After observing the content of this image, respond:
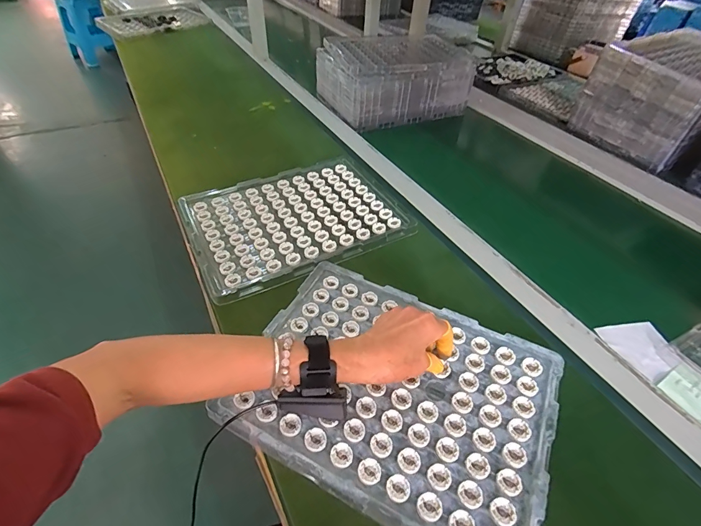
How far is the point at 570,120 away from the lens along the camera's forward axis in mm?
974

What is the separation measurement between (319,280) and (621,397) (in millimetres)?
409

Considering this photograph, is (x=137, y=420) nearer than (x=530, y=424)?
No

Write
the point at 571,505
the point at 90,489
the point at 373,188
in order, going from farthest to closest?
the point at 90,489 > the point at 373,188 > the point at 571,505

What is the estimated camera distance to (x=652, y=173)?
0.840 metres

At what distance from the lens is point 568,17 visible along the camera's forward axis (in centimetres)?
131.6

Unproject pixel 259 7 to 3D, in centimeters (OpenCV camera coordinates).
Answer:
(-29.4, -82.6, 117.7)

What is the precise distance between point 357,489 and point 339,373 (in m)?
0.109

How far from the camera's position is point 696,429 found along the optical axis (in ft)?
1.329

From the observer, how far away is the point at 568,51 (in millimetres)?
1346

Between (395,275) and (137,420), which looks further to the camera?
(137,420)

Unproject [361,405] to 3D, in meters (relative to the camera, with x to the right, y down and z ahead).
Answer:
(0.012, 0.159, 0.406)

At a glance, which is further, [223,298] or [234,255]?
[234,255]

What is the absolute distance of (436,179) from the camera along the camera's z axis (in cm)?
91.3

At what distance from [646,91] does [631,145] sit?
11.8cm

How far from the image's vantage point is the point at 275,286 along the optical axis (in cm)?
53.7

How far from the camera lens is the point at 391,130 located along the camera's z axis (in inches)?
36.67

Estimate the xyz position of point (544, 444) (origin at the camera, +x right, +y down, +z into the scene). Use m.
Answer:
(0.202, 0.189, 0.379)

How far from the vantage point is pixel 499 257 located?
1.960 ft

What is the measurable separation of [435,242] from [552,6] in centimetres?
134.0

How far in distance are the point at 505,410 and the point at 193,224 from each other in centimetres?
53.6

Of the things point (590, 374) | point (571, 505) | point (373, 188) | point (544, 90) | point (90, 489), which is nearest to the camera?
point (571, 505)

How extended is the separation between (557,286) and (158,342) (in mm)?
655
